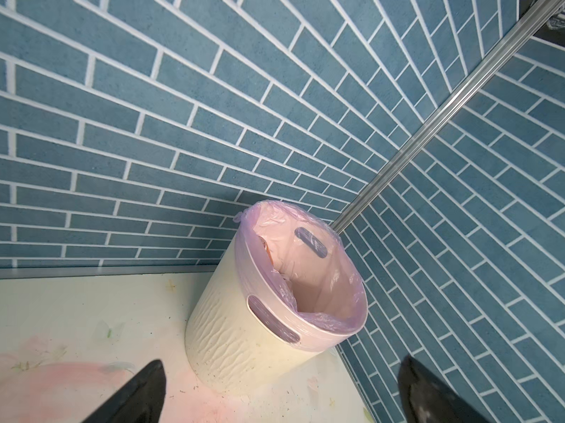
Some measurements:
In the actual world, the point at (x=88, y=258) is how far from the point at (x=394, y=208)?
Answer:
77.0 centimeters.
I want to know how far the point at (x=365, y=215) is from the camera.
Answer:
77.1 centimeters.
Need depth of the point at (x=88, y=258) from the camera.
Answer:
47.6 centimeters.
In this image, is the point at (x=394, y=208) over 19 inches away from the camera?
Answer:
Yep.
